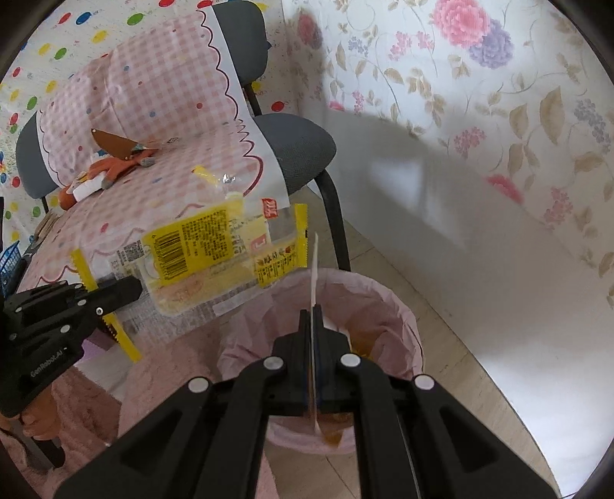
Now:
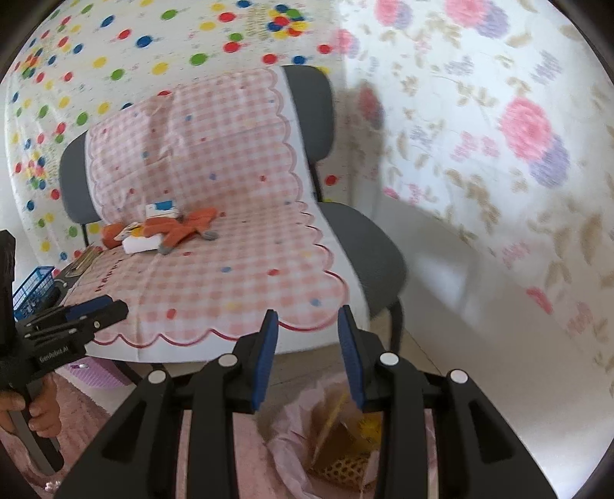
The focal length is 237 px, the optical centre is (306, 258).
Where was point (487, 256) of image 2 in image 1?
[439, 148]
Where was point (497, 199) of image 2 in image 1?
[440, 87]
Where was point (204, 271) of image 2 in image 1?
[138, 188]
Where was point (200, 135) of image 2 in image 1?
[137, 80]
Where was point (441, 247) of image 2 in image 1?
[391, 148]
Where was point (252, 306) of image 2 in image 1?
[171, 198]
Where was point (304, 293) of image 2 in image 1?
[220, 175]
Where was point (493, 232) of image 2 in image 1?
[441, 122]
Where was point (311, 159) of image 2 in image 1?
[244, 79]
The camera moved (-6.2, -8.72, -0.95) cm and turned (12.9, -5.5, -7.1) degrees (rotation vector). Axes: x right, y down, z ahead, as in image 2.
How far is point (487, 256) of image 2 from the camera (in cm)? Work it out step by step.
Match in image 1: (439, 148)
Lens distortion: too large to triangulate
Depth ≈ 37.8 cm
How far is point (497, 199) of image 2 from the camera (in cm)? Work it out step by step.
Match in image 1: (440, 87)
Lens distortion: too large to triangulate
Depth ≈ 32.0 cm
